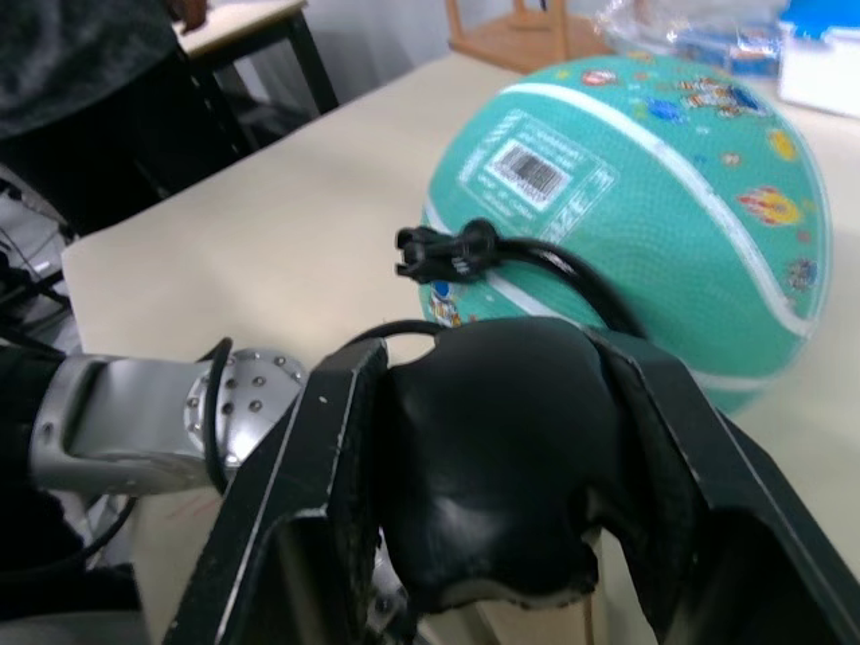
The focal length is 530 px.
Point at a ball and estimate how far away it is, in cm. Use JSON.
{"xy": [672, 202], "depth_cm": 17.1}
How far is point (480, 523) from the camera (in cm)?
6.4
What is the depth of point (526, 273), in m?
0.18
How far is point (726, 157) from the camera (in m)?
0.18
